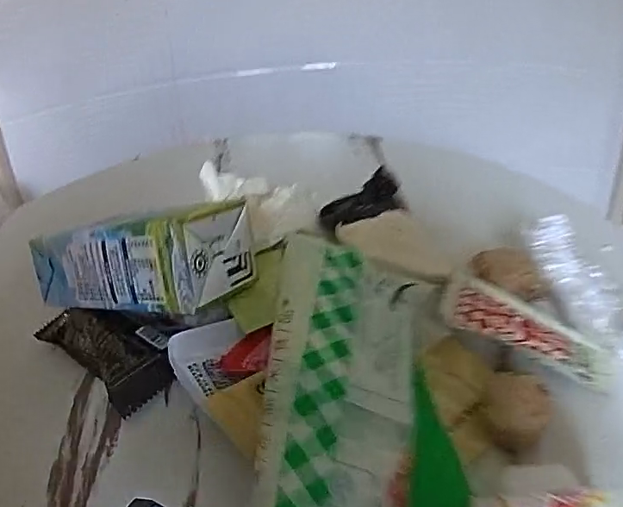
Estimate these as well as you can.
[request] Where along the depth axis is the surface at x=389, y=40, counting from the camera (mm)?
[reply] 1222
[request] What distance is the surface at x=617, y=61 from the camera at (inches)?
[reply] 47.1
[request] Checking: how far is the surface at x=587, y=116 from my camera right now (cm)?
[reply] 128.8
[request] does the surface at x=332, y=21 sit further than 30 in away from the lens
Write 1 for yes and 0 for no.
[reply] 1
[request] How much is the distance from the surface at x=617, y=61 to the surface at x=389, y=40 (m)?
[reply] 0.609
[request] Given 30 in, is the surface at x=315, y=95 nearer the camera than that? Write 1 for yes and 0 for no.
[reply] 0
